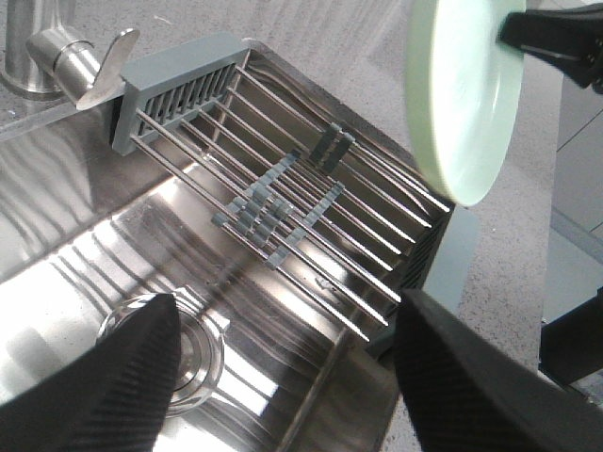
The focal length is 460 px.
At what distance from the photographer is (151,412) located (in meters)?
0.093

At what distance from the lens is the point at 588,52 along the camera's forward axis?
0.344 metres

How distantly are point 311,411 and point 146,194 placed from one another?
32.3cm

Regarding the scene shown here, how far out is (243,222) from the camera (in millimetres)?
457

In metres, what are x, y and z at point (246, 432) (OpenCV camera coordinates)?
(-0.045, 0.234, 0.485)

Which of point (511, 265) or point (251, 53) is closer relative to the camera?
point (511, 265)

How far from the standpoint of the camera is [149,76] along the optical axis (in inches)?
18.24

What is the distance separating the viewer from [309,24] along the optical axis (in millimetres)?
721

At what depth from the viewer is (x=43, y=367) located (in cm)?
44.2

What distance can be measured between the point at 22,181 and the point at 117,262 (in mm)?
159

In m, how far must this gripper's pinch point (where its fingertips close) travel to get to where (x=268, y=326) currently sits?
0.467

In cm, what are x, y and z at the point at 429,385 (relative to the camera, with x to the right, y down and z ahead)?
(2.9, 3.7, 9.7)

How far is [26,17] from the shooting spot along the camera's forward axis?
0.338 meters

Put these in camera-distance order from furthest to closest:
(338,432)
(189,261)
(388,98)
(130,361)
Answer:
(388,98) → (189,261) → (338,432) → (130,361)

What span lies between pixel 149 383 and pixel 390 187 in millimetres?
530

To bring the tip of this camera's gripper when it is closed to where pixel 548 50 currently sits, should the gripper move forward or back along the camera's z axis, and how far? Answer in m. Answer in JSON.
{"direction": "forward", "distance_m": 0.233}

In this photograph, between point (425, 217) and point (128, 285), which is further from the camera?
point (425, 217)

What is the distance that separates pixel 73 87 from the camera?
1.145 feet

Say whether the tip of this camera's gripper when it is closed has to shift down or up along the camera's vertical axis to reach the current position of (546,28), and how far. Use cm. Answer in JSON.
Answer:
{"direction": "up", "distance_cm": 16.3}

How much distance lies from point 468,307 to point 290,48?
0.410 m

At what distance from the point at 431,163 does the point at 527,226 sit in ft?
1.237

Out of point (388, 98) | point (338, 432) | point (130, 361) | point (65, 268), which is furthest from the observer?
point (388, 98)

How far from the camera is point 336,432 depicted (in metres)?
0.452

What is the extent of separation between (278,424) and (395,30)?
2.242 ft

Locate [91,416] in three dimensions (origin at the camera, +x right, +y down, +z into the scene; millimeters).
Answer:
(-28, 30, 66)

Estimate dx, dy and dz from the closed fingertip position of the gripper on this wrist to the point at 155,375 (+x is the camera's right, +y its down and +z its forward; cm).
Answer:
(-2.7, 0.4, -2.6)
